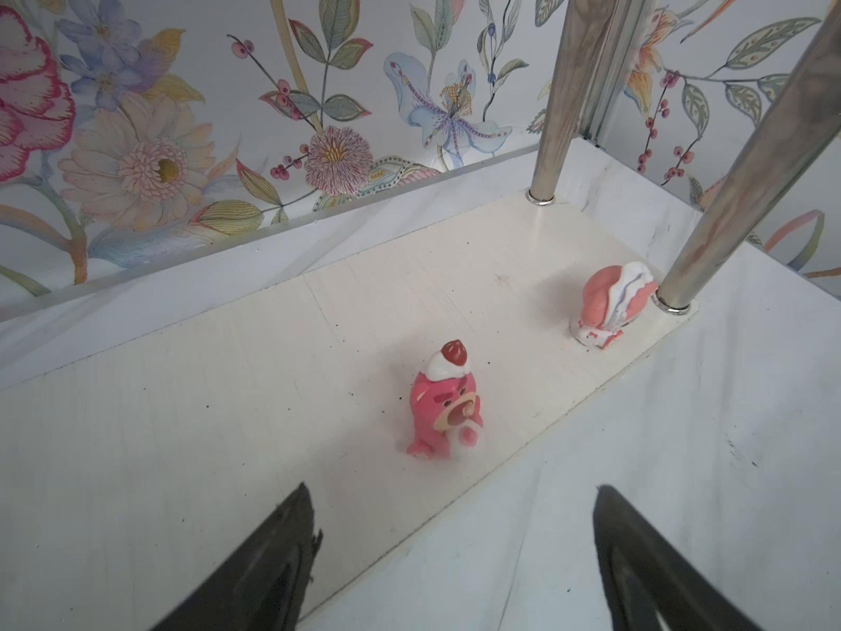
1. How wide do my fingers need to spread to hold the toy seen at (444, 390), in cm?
3.7 centimeters
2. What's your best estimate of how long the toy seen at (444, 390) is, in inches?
2.4 inches
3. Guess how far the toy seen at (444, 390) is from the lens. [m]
0.175 meters
